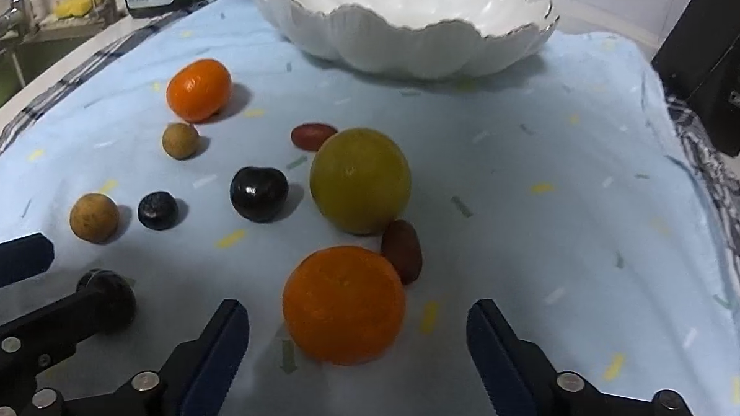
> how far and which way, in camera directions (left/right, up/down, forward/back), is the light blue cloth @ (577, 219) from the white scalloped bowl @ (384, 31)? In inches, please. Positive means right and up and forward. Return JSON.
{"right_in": 4.3, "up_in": -4.6, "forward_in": -1.2}
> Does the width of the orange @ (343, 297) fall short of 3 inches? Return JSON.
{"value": true}
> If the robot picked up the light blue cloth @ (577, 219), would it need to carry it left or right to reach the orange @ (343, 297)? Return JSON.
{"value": "left"}
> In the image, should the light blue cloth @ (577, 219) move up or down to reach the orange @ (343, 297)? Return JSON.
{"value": "down"}
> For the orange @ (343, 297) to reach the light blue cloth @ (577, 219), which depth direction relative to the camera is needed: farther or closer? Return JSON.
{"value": "farther"}
